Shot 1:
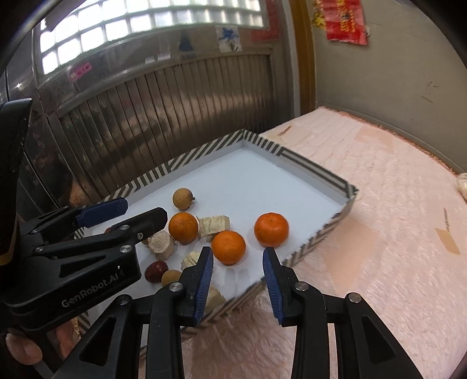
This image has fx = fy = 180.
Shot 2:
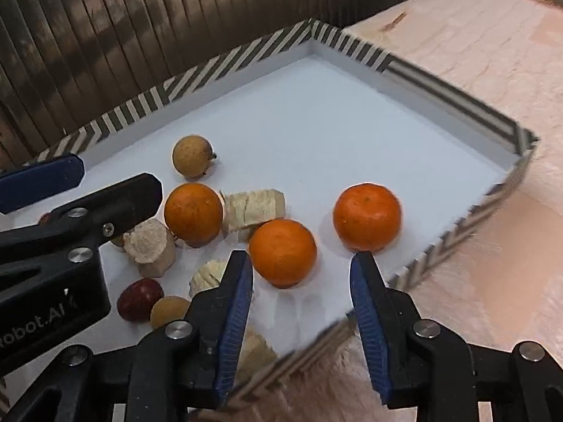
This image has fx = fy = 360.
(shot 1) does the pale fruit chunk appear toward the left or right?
left

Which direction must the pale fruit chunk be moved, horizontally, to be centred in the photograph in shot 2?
right

